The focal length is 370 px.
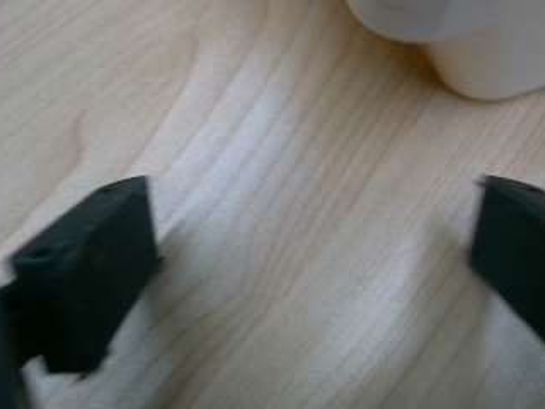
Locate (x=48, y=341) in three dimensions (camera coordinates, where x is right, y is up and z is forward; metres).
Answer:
(-0.037, -0.023, 0.062)

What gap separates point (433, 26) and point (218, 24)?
0.291 feet

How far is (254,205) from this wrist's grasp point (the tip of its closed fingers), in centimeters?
1.5

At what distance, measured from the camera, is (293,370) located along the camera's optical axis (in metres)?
0.092

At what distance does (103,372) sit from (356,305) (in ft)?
0.217

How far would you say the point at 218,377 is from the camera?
92 mm

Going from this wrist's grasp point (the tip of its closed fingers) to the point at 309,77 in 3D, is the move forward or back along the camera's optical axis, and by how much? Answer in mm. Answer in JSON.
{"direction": "forward", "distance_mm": 21}

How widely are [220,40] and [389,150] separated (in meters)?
0.074

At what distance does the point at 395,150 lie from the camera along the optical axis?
0.381 feet

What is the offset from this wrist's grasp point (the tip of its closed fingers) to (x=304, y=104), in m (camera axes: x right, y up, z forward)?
(0.001, 0.029, 0.016)

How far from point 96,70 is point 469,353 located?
5.76 inches

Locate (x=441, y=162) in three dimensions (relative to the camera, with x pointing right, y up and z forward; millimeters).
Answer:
(53, 13, 114)

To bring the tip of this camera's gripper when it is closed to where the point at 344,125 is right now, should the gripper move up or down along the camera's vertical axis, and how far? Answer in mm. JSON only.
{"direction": "up", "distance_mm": 21}

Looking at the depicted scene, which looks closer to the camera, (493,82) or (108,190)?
(108,190)

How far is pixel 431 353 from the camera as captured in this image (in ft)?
0.305

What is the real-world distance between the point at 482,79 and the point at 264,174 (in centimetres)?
7.2

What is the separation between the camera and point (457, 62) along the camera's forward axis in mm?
105

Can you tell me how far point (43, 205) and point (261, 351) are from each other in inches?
3.01

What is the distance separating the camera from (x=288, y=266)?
10.2 centimetres

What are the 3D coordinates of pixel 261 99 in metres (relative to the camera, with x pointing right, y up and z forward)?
(-0.004, 0.035, 0.125)

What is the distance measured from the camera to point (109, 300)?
2.77 inches

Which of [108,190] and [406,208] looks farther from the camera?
[406,208]

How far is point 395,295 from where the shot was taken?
99 mm

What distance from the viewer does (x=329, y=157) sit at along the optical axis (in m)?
0.116

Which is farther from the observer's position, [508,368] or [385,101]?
[385,101]
